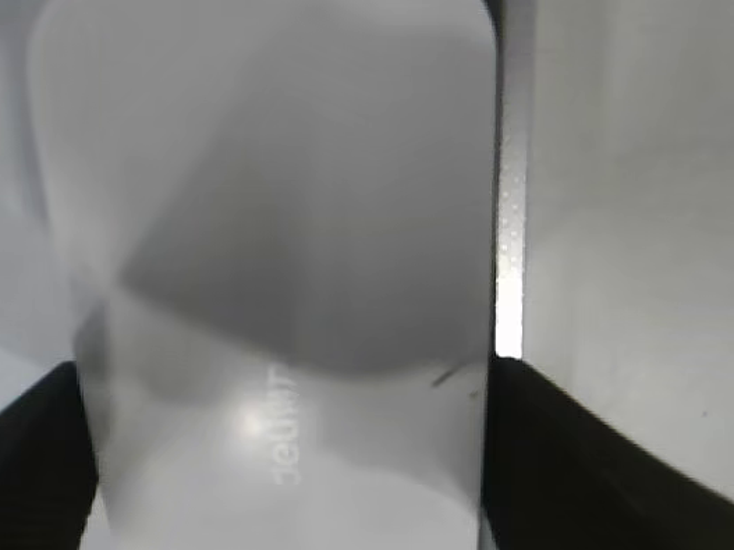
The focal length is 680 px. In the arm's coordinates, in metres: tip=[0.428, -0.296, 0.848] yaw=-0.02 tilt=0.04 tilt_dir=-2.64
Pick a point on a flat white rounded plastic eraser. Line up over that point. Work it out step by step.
Flat white rounded plastic eraser: pixel (268, 229)
Going straight down, the gripper lands at: (284, 402)
Gap right in the image: about -0.003 m
Gap up in the image: about 0.039 m
Image right, in the arm's axes = (cos(yaw), sin(yaw)) = (cos(-0.02), sin(-0.02)) = (1.000, -0.020)
Image up, in the arm's axes = (-sin(yaw), cos(yaw)) = (0.020, 1.000)
Move = gap right * image right + gap up * image up = -0.003 * (1.000, -0.020) + 0.039 * (0.020, 1.000) = (-0.002, 0.039) m
Target = tip + move = (0.428, -0.296) + (-0.002, 0.039) = (0.426, -0.257) m
Length of the move = sqrt((-0.002)^2 + 0.039^2) = 0.039 m
Already lined up (within 0.02 m)? 0.039 >= 0.02, so no
